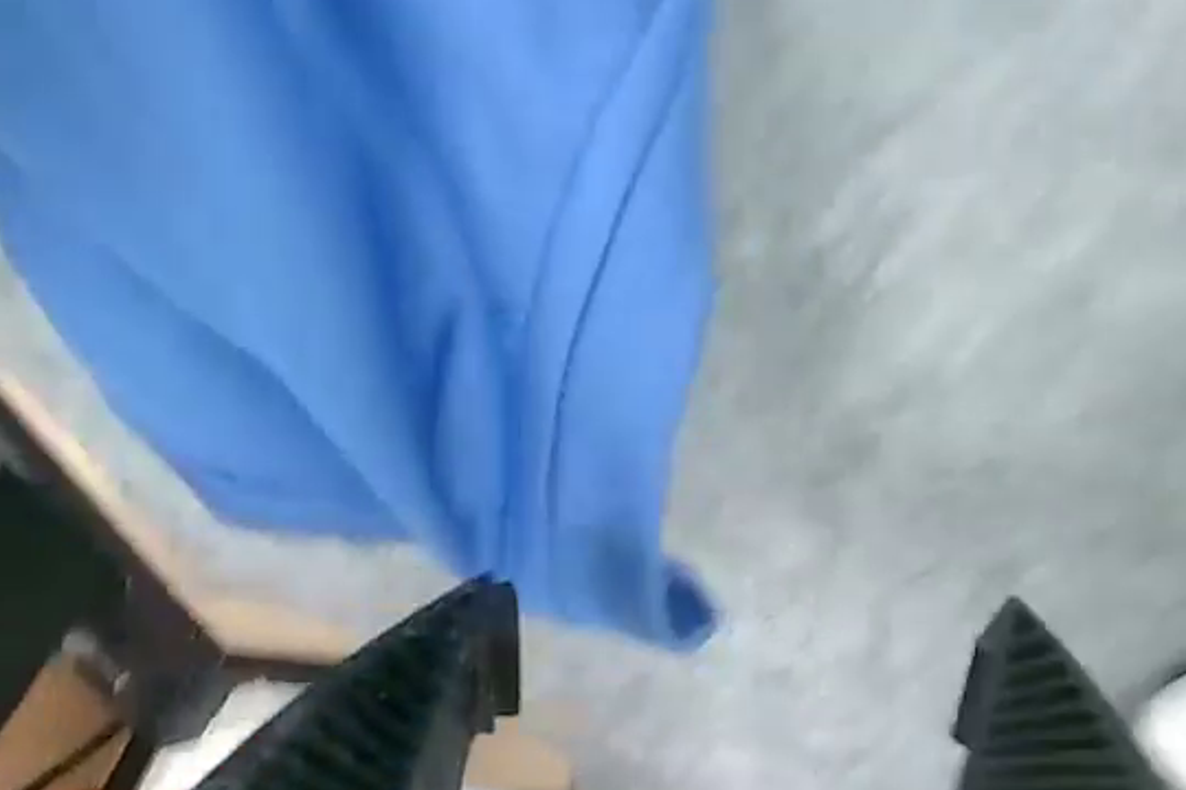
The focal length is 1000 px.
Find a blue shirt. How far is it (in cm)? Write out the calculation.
Pixel: (372, 227)
Edges: (42, 306), (708, 306)
Span in pixels = 708 - 42 = 666 px
Real span ≈ 12.5 cm
Distance = focal length * real span / span in pixels = 1000 * 12.5 / 666 = 18.8 cm
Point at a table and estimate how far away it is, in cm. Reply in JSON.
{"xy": [941, 292], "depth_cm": 17.9}
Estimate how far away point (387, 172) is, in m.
0.170
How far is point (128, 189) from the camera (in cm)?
16.9
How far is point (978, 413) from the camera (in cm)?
19.2
